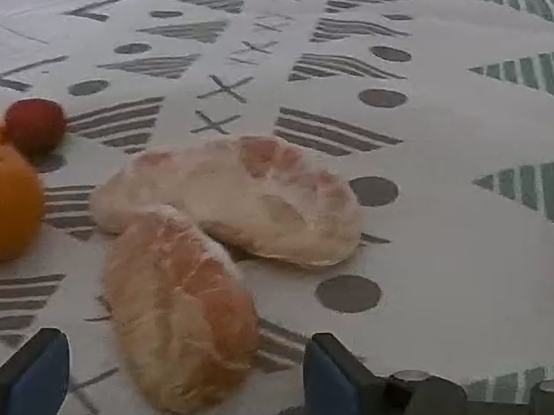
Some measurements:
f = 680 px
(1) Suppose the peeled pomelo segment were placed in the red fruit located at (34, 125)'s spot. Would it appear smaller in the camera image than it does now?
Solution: Yes.
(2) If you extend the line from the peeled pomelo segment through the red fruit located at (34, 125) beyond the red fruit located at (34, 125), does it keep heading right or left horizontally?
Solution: Left.
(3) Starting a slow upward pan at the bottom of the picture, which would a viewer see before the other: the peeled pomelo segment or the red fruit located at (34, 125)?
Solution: The peeled pomelo segment.
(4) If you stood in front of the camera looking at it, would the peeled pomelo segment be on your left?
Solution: No.
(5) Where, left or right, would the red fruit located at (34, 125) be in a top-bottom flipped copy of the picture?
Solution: Left.
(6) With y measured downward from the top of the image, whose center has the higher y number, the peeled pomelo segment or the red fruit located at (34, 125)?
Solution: The peeled pomelo segment.
